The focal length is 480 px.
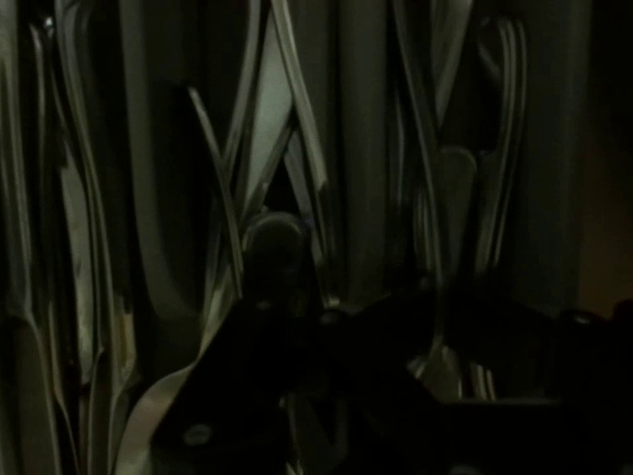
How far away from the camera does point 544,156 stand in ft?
0.477

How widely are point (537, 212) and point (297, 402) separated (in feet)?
0.307

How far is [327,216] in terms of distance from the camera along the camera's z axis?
0.516 feet

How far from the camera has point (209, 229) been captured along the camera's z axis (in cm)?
15.8

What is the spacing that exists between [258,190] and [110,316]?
6.2 cm

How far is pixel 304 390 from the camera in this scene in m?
0.118

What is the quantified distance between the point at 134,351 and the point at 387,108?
112 mm

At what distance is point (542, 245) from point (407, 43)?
0.075m

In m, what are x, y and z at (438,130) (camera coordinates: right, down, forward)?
(0.039, -0.034, 0.154)

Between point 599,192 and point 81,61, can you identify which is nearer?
point 81,61

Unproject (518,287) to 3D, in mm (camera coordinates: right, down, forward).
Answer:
(67, 17, 157)

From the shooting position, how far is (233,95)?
0.512 ft

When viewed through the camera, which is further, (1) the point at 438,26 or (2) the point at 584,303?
(2) the point at 584,303

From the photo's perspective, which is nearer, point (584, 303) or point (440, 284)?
point (440, 284)

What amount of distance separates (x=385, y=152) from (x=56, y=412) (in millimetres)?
134

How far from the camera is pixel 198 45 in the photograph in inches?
6.00

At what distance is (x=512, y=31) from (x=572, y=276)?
0.258 feet

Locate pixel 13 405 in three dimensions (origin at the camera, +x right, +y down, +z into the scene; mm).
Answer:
(-95, 53, 158)

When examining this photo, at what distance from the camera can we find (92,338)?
0.530 feet

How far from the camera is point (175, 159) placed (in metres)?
0.141

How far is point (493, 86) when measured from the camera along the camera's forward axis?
6.09 inches
